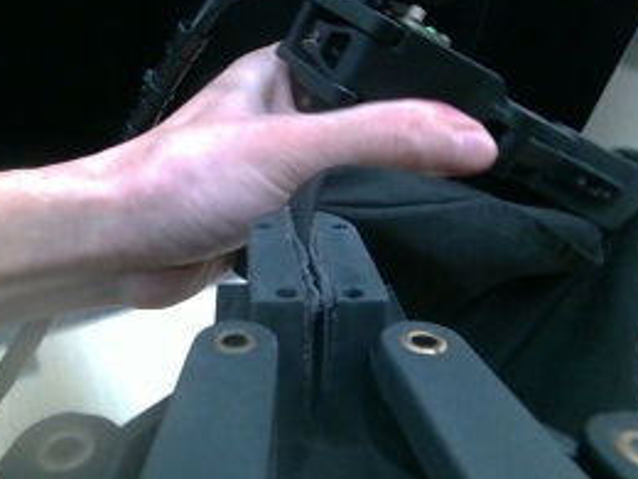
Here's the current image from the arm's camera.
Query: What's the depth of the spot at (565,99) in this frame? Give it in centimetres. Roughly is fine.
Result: around 130 centimetres
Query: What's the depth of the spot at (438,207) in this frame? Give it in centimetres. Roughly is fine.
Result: around 15 centimetres
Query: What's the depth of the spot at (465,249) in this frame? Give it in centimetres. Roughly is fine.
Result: around 15 centimetres
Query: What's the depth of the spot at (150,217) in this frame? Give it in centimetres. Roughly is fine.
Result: around 16 centimetres
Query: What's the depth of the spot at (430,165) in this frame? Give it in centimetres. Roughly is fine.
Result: around 16 centimetres
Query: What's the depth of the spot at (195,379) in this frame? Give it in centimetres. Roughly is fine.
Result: around 6 centimetres
